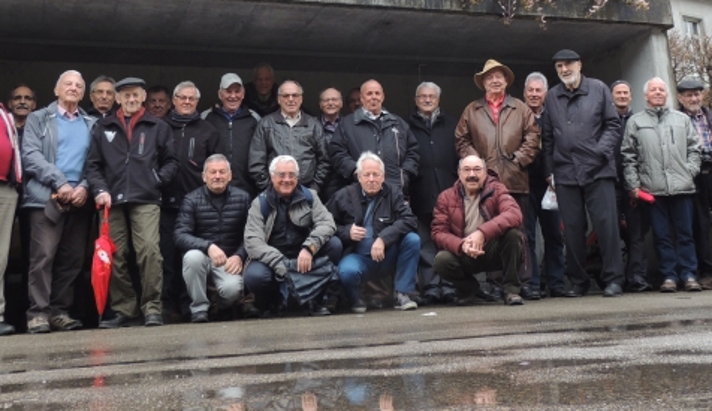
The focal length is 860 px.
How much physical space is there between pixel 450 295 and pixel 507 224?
3.29ft

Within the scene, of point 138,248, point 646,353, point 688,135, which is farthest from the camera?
point 688,135

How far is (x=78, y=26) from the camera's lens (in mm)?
8820

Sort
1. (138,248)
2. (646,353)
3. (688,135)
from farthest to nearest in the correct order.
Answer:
(688,135)
(138,248)
(646,353)

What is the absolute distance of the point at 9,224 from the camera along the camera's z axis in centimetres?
668

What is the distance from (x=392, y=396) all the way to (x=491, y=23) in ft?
24.1

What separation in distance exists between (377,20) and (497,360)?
627 cm

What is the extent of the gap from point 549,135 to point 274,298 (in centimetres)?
316

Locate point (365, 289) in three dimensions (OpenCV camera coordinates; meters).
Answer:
(0.09, 0.76, 7.77)

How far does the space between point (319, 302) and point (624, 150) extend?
347 centimetres

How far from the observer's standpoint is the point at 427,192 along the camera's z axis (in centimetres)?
855

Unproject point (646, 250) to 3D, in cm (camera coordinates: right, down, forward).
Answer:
(321, 49, 938)

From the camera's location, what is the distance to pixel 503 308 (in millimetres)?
6742

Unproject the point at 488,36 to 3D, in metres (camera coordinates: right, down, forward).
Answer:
(1.55, -1.98, 9.95)

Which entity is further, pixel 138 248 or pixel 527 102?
pixel 527 102

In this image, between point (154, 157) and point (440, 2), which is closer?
point (154, 157)

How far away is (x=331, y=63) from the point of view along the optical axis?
10.6 metres

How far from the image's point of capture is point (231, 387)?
3.09 metres

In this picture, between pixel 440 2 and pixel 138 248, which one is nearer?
pixel 138 248

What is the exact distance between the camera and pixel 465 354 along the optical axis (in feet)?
12.4

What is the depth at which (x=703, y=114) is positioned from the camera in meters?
8.69

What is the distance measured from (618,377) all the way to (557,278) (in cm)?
556

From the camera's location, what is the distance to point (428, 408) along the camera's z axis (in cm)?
250
